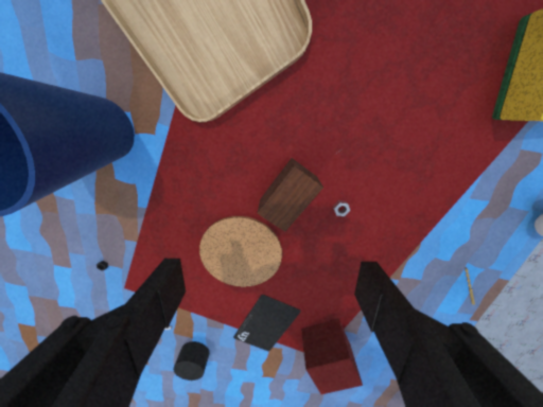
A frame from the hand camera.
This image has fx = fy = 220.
Operator: what is distance of the block at 288,195 to the camera
Robot: About 17.5 cm.
Operator: Looking at this photo, is the coaster at 241,251 or the card at 266,322 farther from where the picture was taken?
Robot: The card.
Operator: In three-dimensional space, how far apart are the cup at 54,139 and the card at 266,322?
Robot: About 26.5 cm.
Operator: Work out which of the cube at 330,357 and the cup at 54,139 is closer to the camera.
Robot: The cup.
Operator: Compare the depth of the nut at 343,211 and point 312,320. Which is farther?
Robot: Point 312,320.
